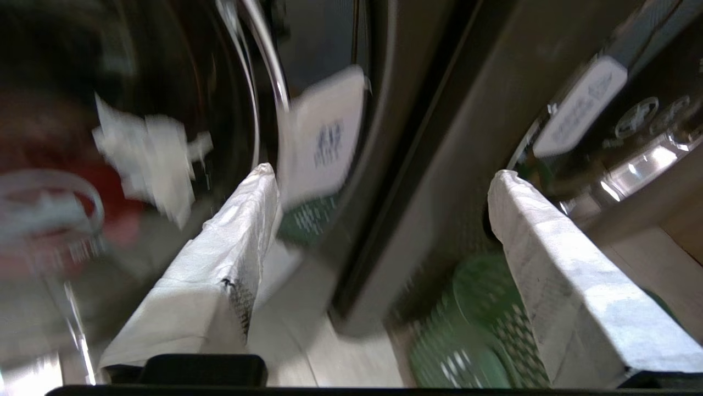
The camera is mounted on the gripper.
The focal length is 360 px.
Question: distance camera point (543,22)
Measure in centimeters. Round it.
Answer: 25 cm.

